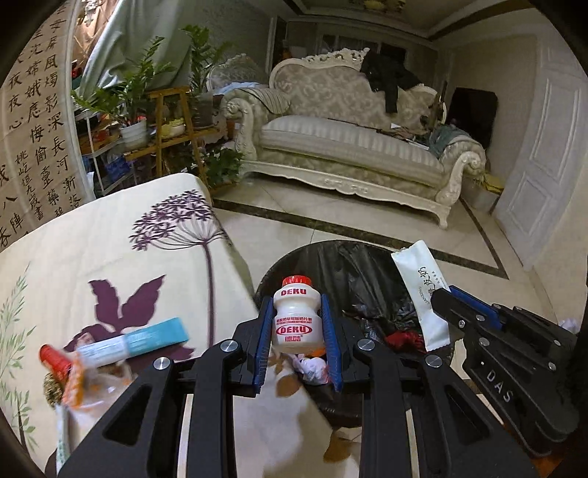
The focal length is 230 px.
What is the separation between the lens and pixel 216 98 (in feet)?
4.514

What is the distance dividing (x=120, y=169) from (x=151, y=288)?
1.355 meters

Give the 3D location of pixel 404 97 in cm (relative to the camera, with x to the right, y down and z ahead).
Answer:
(91.9, -127.9, 144.8)

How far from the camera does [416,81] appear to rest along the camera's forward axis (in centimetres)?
142.2

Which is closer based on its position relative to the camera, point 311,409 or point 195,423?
point 195,423

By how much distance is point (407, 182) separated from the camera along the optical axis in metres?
1.329

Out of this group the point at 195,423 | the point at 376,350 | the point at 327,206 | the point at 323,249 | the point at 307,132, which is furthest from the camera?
the point at 327,206

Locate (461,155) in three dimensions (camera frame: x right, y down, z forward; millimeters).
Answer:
(1095, -612, 1112)

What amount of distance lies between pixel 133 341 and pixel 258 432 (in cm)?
10.4

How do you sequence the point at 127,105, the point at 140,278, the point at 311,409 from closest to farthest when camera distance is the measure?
the point at 311,409 → the point at 140,278 → the point at 127,105

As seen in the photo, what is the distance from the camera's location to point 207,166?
49.09 inches

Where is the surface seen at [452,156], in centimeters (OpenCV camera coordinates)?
(103.8, -60.5, 114.9)

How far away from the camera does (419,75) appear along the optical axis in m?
3.148

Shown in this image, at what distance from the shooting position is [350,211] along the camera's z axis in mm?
1446

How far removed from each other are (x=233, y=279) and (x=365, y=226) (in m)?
1.269

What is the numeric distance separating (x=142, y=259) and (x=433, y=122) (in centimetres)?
202.1

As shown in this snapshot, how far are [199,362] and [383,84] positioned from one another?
209.3 cm

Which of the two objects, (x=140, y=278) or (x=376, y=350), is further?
(x=140, y=278)

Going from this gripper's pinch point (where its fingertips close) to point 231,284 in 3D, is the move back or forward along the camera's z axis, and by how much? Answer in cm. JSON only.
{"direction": "forward", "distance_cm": 5.3}

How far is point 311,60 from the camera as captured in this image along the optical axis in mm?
1556

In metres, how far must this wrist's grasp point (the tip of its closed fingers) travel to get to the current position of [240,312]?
0.057

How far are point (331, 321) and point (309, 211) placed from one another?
1.339 meters

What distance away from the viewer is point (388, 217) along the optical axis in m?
1.458

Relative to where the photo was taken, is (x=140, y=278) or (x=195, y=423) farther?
(x=140, y=278)

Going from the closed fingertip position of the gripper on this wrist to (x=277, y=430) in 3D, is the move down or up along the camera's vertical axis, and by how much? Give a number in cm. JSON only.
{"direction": "down", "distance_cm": 7.6}

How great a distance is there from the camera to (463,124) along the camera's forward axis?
2.290 m

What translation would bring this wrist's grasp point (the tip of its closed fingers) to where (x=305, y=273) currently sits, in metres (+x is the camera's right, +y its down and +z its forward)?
(0.014, 0.005, 0.210)
